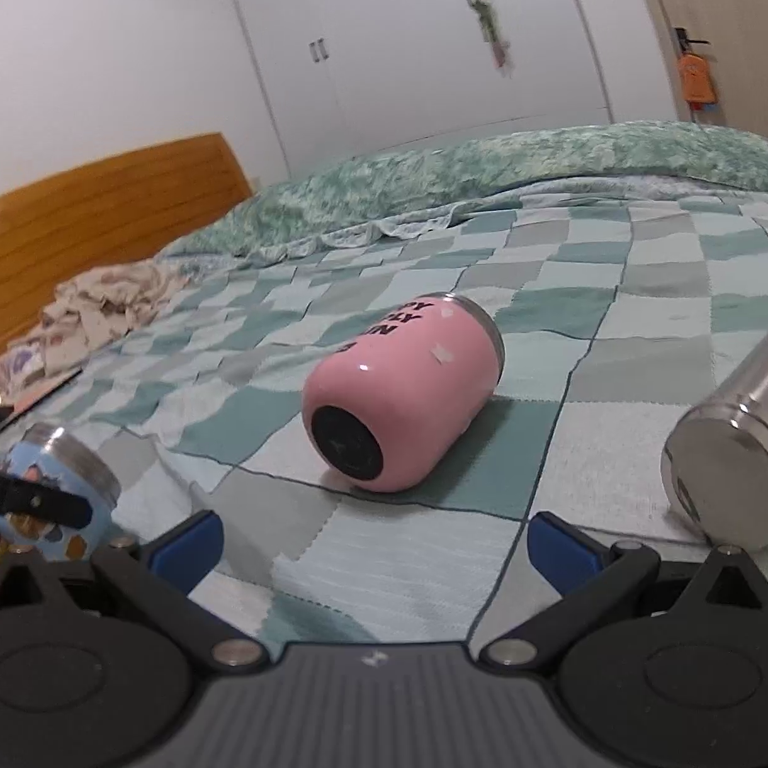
the pink cup at <383, 405> how wide
No need to be exact.

8 centimeters.

Find the real distance, not the image one, between the blue cartoon-sticker cup at <48, 454> and the wooden headboard at <65, 226>. No need to be exact.

162 centimeters.

How much distance separates the camera from the pink cup at <383, 405>? No need to be exact.

22 centimeters.

Quick one: the wooden headboard at <65, 226> or the blue cartoon-sticker cup at <48, 454>, which is farther out from the camera?

The wooden headboard.

